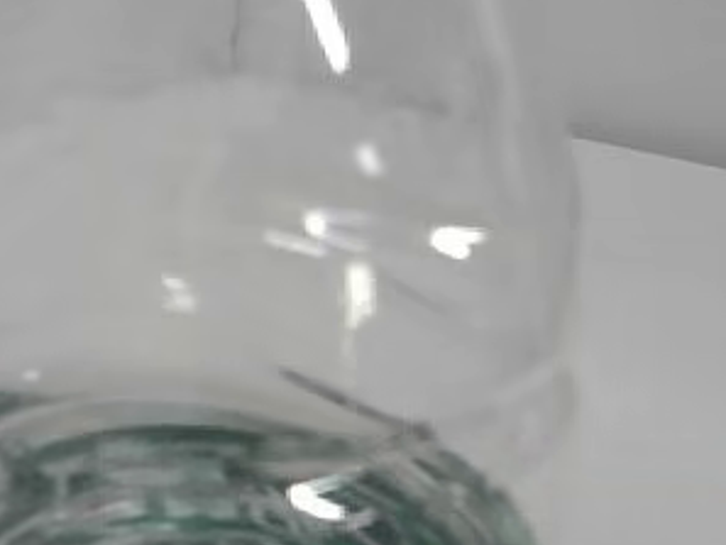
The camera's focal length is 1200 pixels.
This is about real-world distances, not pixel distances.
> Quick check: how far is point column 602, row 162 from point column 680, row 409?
222 mm
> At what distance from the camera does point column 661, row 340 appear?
386 mm
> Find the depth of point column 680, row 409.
345 mm
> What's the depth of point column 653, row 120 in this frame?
640 mm
